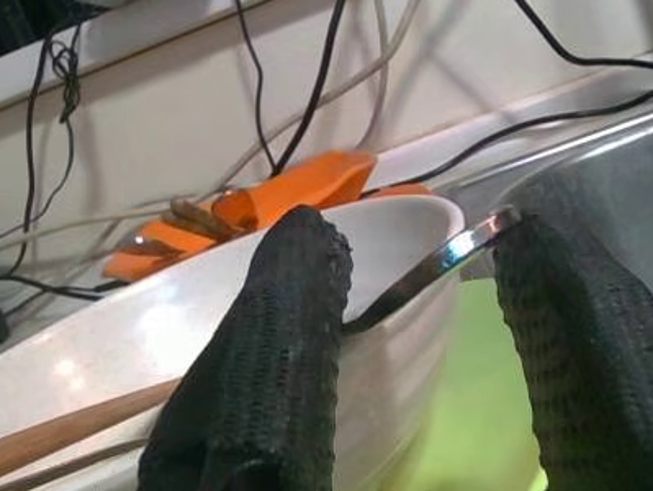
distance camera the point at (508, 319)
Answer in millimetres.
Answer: 98 mm.
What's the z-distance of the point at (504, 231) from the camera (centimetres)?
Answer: 9.3 cm, roughly.
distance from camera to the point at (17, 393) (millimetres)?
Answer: Maybe 228 mm.
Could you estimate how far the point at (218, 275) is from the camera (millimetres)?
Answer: 262 mm.
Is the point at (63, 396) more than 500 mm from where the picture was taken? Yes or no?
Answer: No.
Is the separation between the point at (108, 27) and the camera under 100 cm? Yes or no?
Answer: Yes.
